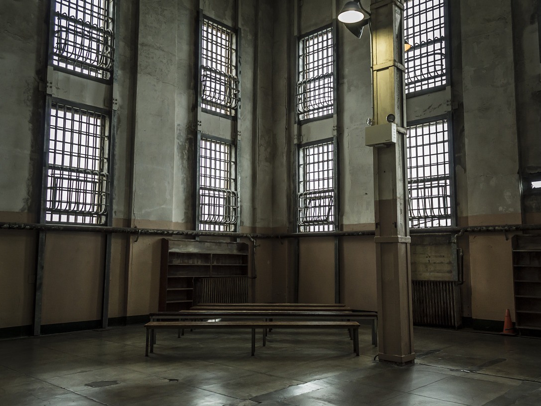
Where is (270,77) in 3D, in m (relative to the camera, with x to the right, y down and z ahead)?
(-0.01, -3.57, 13.30)

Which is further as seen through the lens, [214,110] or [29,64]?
[214,110]

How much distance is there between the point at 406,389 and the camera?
5.19 m

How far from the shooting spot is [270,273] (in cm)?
1280

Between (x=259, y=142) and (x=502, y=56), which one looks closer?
(x=502, y=56)

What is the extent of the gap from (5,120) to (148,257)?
385cm

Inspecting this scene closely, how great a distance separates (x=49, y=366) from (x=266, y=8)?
1082cm

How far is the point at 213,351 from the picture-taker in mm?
7255

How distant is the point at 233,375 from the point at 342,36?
359 inches

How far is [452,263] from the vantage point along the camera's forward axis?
9.56 meters

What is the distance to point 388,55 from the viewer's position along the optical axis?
268 inches

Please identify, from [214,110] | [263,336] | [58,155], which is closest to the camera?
[263,336]

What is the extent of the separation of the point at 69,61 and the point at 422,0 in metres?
7.81

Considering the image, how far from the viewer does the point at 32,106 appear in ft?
29.4

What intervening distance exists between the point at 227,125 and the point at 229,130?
121 millimetres

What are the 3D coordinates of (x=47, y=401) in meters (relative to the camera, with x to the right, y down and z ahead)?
(-2.29, 2.04, 4.90)

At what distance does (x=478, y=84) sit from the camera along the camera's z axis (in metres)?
9.47

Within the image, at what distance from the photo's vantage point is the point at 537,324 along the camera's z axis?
8.36 meters

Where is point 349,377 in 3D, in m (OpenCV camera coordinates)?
(0.97, 2.14, 5.72)

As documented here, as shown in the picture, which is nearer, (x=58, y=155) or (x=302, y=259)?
(x=58, y=155)

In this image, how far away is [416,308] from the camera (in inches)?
391

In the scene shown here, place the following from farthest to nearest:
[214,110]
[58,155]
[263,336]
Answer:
[214,110], [58,155], [263,336]

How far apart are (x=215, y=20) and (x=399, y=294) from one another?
8934 mm
